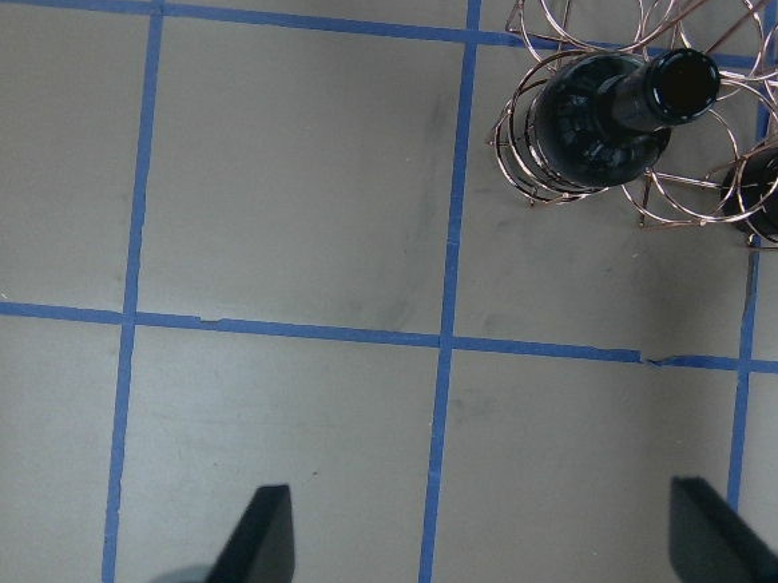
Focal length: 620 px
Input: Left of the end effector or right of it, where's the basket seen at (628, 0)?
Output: Right, that's it.
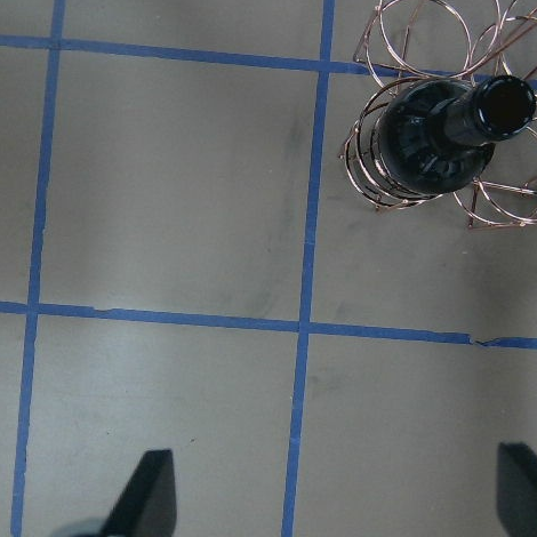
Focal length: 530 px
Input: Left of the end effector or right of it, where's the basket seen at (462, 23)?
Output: Right, that's it.
